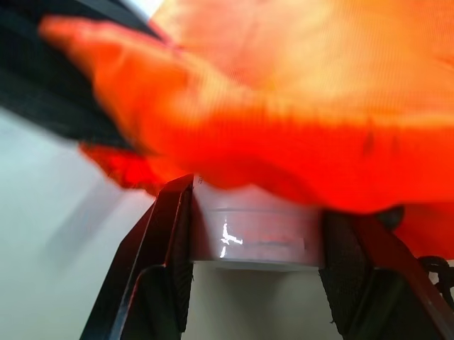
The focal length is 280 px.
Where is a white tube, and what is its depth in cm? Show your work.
Location: (256, 237)
Edge pixels: (193, 219), (321, 242)
Size in pixels = √((321 − 193)² + (242 − 219)²) = 130 px
True size ≈ 3.5 cm
Depth = focal length × true size ÷ size in pixels = 280 × 3.5 ÷ 130 = 7.5 cm
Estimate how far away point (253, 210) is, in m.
0.07
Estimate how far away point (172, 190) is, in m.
0.08
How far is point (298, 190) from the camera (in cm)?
7.1
